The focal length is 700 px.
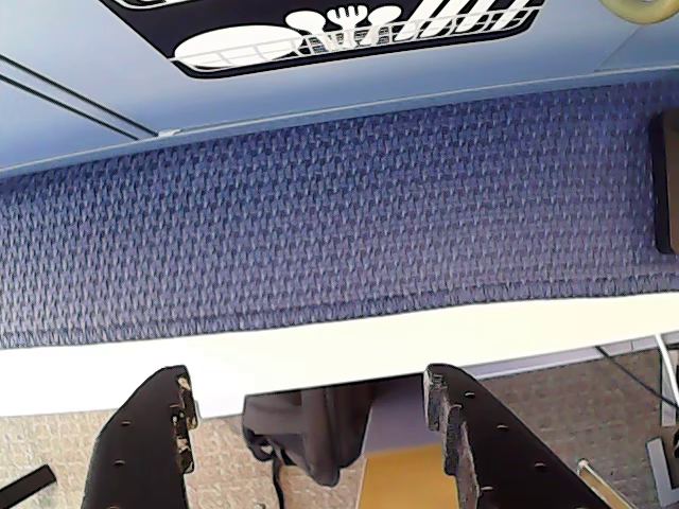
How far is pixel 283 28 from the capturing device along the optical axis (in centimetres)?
14.9

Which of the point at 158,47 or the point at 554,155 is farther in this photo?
the point at 554,155

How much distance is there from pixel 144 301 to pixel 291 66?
0.321 feet

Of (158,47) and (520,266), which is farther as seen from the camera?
(520,266)

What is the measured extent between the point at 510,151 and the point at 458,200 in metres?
0.022

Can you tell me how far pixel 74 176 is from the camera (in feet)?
0.725

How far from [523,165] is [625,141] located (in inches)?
1.28

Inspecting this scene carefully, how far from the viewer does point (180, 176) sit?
221 millimetres

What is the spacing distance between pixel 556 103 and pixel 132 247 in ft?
0.468

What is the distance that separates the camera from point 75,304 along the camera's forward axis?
0.226m

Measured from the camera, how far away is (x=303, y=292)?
22.4 centimetres

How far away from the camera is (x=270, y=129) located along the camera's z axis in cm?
22.0

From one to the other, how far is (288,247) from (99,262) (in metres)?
0.063

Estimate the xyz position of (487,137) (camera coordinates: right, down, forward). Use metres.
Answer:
(0.039, -0.036, 0.216)

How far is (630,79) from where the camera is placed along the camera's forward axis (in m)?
0.212

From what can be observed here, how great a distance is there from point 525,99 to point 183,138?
108mm

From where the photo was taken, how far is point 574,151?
0.702 ft

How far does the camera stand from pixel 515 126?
0.215 m

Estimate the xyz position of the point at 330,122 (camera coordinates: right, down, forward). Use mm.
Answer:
(-11, -41, 220)

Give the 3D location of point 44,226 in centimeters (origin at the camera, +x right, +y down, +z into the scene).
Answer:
(-10.5, -0.8, 22.3)

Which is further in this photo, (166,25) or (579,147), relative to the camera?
(579,147)
